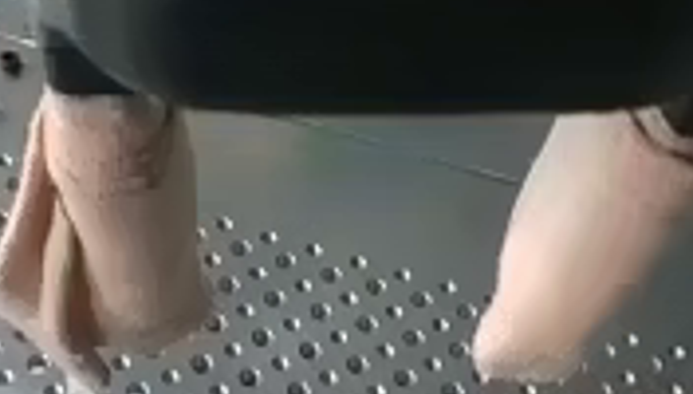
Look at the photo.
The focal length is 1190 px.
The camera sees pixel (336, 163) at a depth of 545 millimeters.
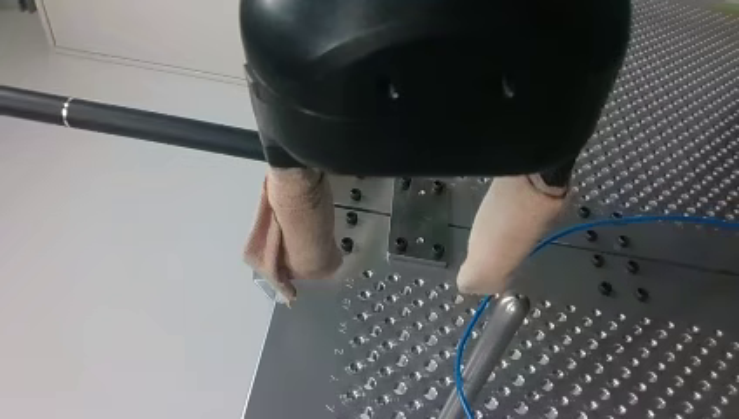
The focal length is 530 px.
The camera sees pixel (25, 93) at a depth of 525 millimeters.
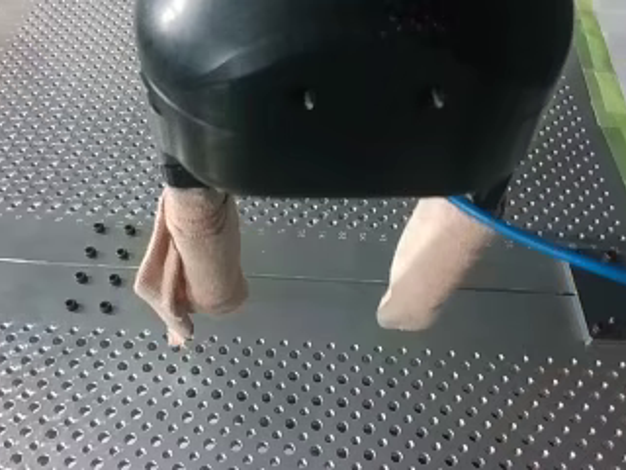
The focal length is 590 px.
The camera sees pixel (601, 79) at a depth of 761 millimeters.
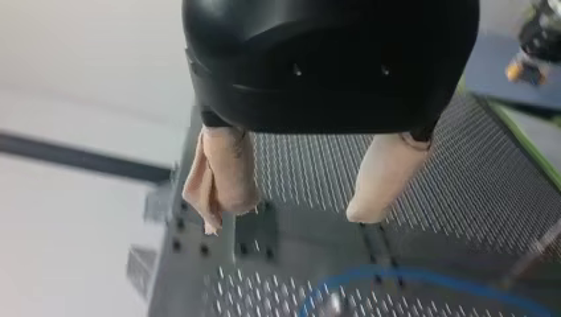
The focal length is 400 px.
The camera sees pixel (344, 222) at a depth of 556 millimeters.
